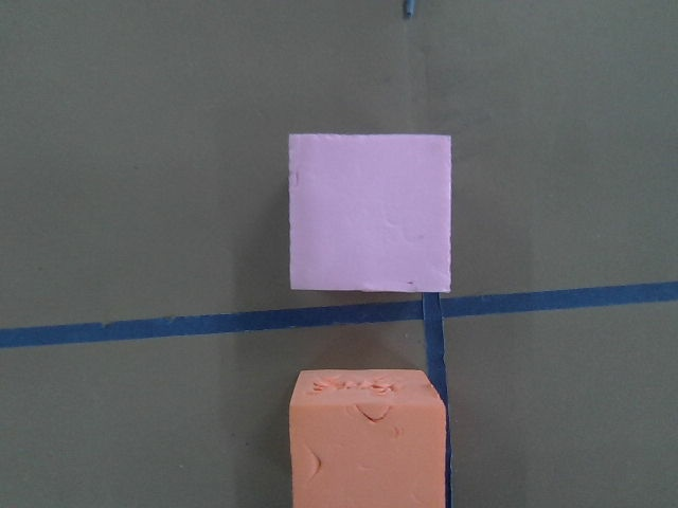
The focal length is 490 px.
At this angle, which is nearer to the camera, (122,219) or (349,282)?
(349,282)

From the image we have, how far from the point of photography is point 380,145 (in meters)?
0.189

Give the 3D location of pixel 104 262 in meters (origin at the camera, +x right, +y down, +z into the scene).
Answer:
(-0.118, 0.003, 0.248)

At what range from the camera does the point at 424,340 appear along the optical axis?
25.0cm

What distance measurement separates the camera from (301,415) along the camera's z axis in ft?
0.632

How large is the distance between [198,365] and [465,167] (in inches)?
6.62

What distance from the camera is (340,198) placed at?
190 millimetres

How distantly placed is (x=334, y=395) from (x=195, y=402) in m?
0.085

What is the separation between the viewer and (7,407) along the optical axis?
248mm

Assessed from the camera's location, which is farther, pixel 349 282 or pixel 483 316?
pixel 483 316

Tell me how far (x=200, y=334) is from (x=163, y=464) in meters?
0.069

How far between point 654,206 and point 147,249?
10.16 inches

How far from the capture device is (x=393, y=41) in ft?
0.809

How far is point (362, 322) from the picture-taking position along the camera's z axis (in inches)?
9.81

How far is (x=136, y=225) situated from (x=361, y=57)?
14.1cm

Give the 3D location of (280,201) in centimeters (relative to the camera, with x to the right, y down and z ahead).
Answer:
(-3.0, -2.8, 24.8)

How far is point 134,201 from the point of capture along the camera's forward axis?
0.811 feet

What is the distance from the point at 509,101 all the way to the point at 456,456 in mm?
183

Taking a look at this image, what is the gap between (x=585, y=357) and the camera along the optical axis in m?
0.250

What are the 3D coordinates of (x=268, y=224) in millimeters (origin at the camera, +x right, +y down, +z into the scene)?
(-36, -16, 248)
